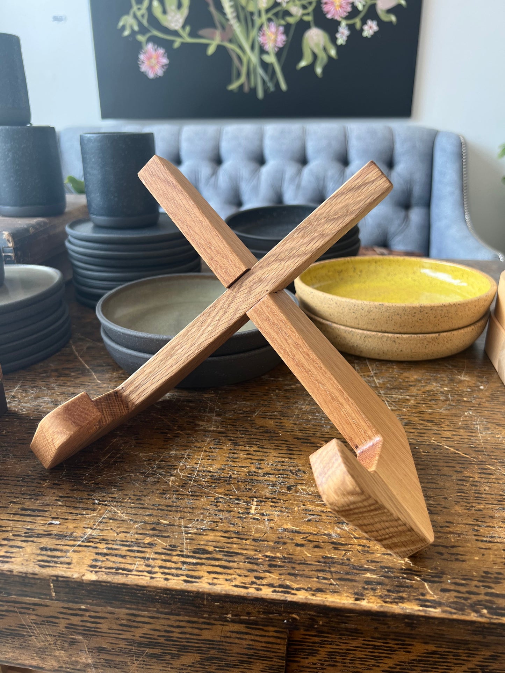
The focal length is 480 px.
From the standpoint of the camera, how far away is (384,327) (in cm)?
56

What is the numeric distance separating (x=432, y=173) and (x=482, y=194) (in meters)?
0.40

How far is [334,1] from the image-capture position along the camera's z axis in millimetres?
2049

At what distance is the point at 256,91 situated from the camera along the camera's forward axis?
2.22 m

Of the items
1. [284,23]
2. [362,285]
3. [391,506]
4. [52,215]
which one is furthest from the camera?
[284,23]

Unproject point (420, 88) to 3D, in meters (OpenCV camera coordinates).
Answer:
(0.76, -1.12, 2.16)

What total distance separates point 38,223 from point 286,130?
5.11 feet

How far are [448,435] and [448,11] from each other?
7.44 feet

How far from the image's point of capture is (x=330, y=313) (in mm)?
582

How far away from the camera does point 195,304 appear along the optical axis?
25.9 inches

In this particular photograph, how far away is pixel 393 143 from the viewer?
2.04 meters

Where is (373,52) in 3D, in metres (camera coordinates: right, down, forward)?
(0.53, -1.25, 2.09)

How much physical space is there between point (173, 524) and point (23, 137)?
699mm

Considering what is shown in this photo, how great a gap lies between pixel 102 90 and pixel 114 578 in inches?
99.5

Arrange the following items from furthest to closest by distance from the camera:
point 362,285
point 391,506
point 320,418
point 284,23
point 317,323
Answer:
point 284,23 → point 362,285 → point 317,323 → point 320,418 → point 391,506

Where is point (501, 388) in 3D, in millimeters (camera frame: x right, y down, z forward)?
(282, 59, 541)

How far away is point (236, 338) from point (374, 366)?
7.9 inches

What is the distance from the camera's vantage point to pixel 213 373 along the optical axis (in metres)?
0.52

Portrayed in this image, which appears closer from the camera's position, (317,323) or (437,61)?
(317,323)

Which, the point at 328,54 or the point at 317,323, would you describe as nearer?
the point at 317,323

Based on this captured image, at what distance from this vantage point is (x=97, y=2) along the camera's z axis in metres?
2.20

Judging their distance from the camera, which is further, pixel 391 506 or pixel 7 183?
pixel 7 183

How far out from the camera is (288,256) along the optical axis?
392 millimetres
